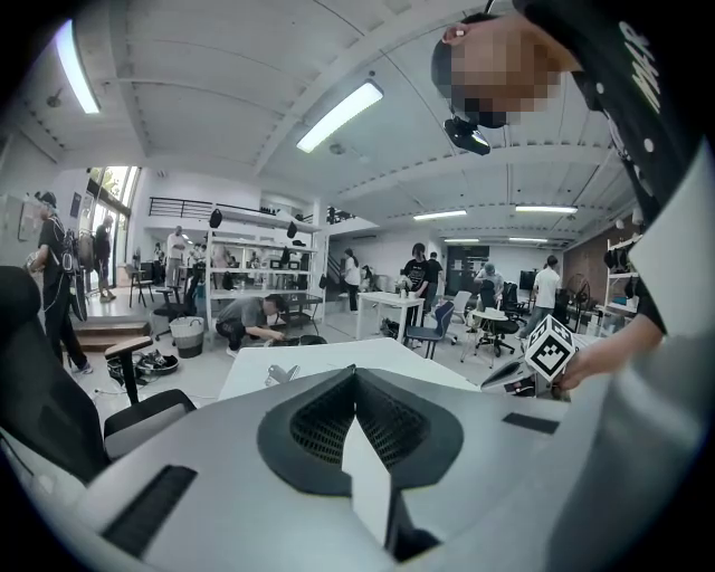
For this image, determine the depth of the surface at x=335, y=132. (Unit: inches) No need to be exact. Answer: 68 inches.
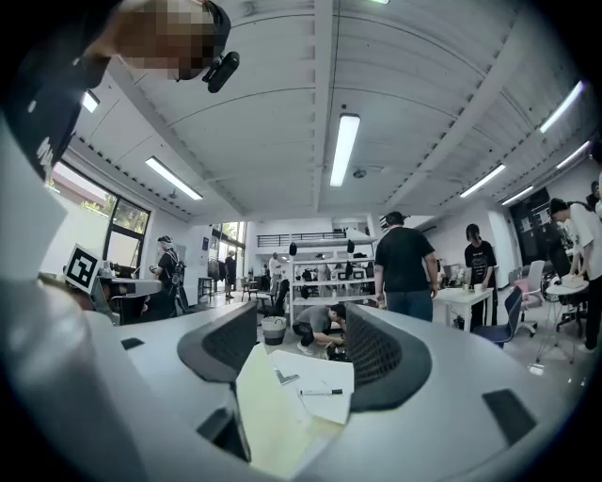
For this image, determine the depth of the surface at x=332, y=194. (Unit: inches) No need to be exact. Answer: 123 inches.
